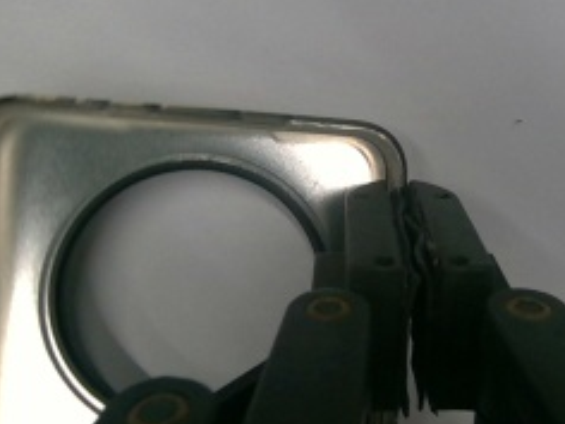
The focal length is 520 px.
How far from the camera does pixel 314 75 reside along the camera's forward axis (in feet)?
0.367

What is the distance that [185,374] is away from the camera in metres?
0.116

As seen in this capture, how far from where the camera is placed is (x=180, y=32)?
113mm

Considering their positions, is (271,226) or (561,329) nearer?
(561,329)

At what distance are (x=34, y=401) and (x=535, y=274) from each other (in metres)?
0.103

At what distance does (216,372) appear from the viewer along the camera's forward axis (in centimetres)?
11.6

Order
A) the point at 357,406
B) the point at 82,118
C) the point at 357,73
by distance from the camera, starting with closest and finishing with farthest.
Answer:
1. the point at 357,406
2. the point at 82,118
3. the point at 357,73

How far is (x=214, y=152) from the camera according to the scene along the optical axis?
9.2 centimetres

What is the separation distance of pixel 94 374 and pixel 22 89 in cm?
6.0

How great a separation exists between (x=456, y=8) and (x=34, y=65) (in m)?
0.091

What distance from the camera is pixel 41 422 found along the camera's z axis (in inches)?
3.98

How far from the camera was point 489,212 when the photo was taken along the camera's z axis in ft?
0.365

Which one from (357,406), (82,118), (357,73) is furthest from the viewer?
(357,73)

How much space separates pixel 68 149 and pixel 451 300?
0.218ft

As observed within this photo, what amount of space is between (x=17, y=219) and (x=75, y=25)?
0.144ft

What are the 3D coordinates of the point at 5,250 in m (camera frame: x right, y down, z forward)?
(-0.050, 0.007, 0.102)

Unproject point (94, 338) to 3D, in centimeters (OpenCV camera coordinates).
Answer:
(-3.9, 2.6, 11.6)

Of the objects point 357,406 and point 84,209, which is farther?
point 84,209

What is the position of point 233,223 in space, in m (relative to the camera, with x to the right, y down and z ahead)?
(-0.010, 0.002, 0.114)

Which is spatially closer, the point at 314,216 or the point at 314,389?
the point at 314,389

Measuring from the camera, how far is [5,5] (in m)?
0.114

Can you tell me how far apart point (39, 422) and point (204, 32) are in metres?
0.082

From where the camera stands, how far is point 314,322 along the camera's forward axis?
0.207 ft
